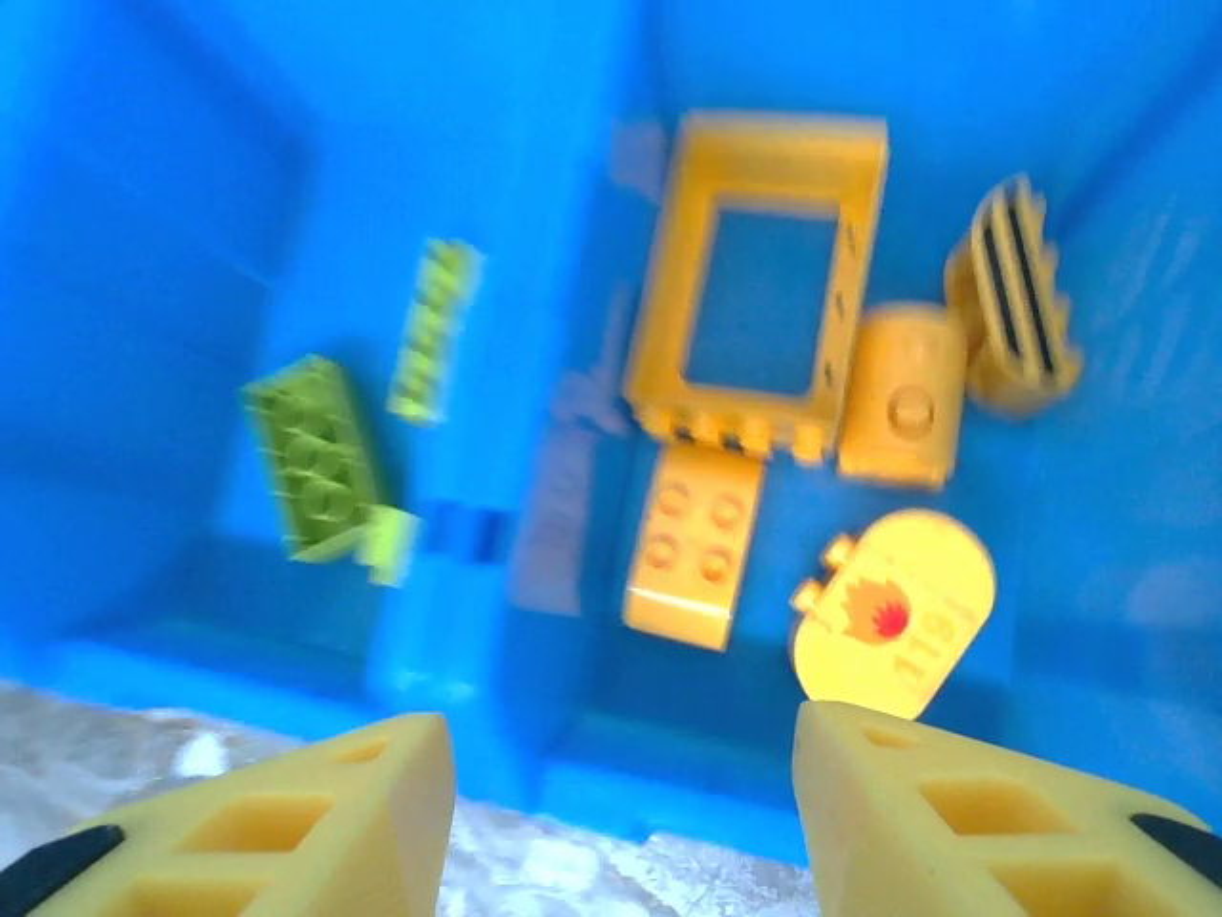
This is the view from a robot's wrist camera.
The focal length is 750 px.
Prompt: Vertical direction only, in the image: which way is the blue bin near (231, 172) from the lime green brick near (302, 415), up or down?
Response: up

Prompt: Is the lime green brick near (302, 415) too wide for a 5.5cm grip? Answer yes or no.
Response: no

